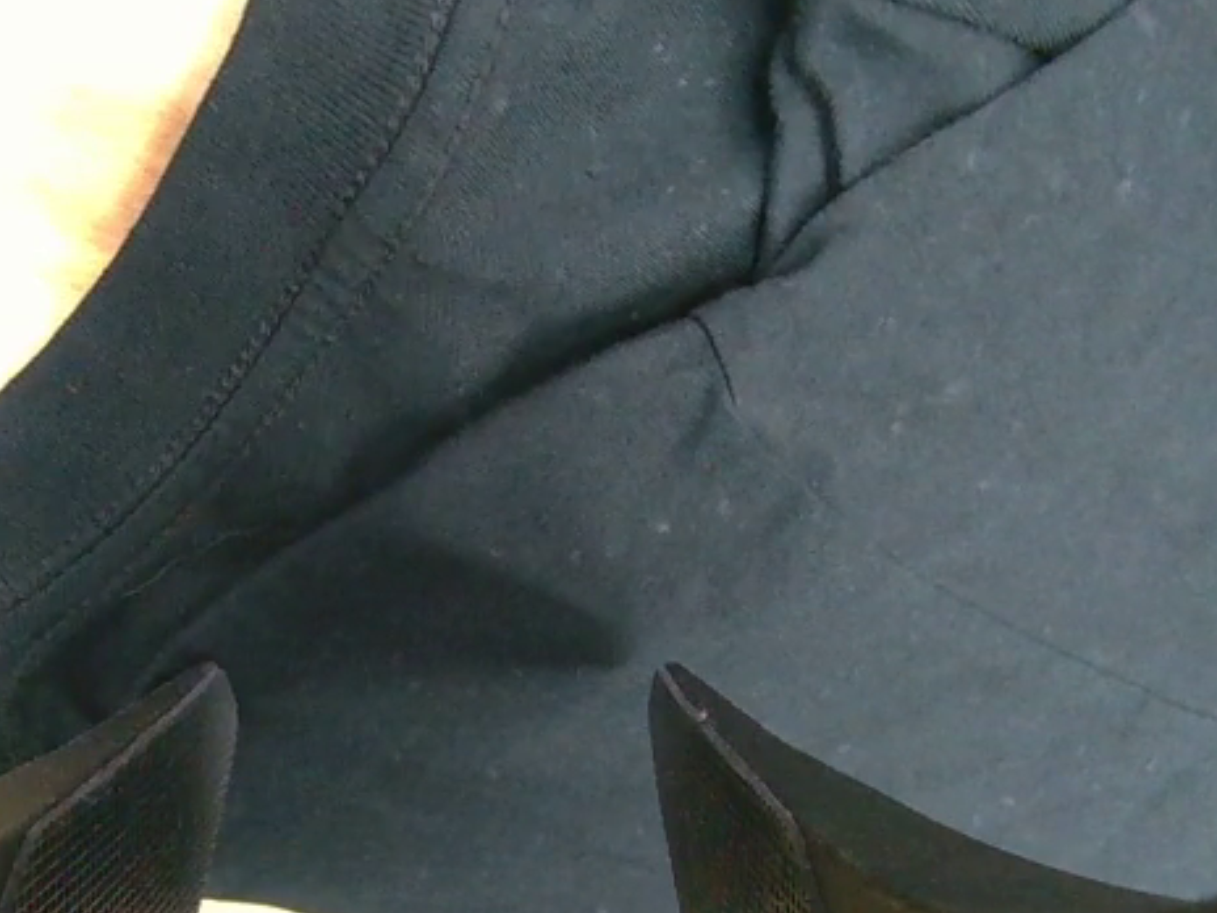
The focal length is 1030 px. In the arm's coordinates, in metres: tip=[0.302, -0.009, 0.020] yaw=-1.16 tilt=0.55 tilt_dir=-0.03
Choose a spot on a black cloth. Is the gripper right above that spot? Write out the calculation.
Black cloth: at (780, 303)
Spot straight below the gripper: (428, 654)
Error right in the picture ≈ 0.049 m
Error up in the picture ≈ 0.051 m
Picture right, in the arm's axes = (cos(yaw), sin(yaw)) = (cos(-1.16), sin(-1.16)) = (0.399, -0.917)
Picture up, in the arm's axes = (-sin(yaw), cos(yaw)) = (0.917, 0.399)
Move = error right × picture right + error up × picture up = 0.049 × (0.399, -0.917) + 0.051 × (0.917, 0.399) = (0.066, -0.025) m
New position = tip + move = (0.302, -0.009) + (0.066, -0.025) = (0.368, -0.034) m
Distance to move = √(0.066² + (-0.025)²) = 0.071 m
Lined up (within 0.02 m)? 0.071 ≥ 0.02, so no
